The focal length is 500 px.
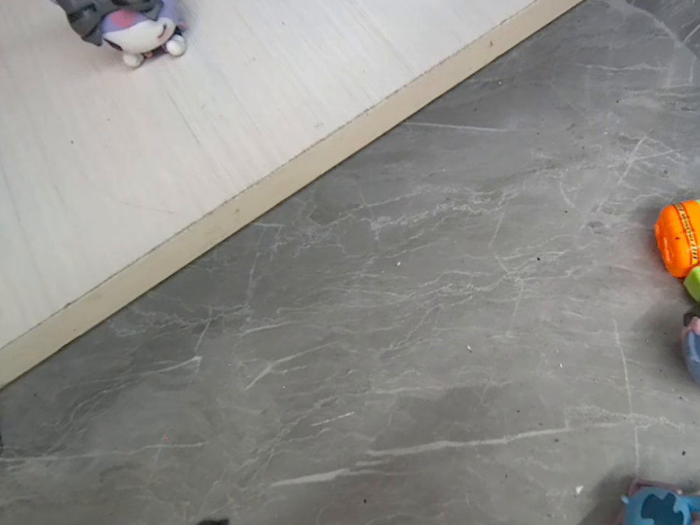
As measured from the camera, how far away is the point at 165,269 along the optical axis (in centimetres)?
20.9

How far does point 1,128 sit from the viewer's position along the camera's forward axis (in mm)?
246

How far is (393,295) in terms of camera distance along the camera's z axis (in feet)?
0.781

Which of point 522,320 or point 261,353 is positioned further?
point 261,353

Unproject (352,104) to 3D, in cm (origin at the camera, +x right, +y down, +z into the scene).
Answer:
(0.3, -5.9, 20.4)

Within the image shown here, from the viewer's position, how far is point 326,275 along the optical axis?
252 mm

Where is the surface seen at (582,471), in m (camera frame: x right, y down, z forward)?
(0.093, 0.079, 0.185)

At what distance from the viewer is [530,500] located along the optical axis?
18.7 centimetres

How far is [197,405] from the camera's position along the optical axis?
0.244 metres

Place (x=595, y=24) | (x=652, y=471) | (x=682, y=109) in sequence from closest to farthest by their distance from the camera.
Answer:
1. (x=652, y=471)
2. (x=682, y=109)
3. (x=595, y=24)

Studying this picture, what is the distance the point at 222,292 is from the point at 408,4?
152 mm

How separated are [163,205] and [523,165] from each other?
0.162 metres

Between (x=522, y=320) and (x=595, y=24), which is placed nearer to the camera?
(x=522, y=320)

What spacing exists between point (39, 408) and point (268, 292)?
0.357ft

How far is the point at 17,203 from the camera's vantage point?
0.226 m

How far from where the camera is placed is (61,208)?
22.0 cm

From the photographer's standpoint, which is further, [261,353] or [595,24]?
[595,24]

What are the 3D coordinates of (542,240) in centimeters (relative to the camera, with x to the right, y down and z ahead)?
(9.3, -1.0, 22.7)

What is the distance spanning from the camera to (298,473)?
219 mm

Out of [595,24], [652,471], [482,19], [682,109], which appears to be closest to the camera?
[652,471]

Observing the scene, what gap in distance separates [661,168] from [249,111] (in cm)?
19.4

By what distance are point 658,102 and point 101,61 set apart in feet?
0.873

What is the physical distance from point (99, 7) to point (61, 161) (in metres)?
0.058
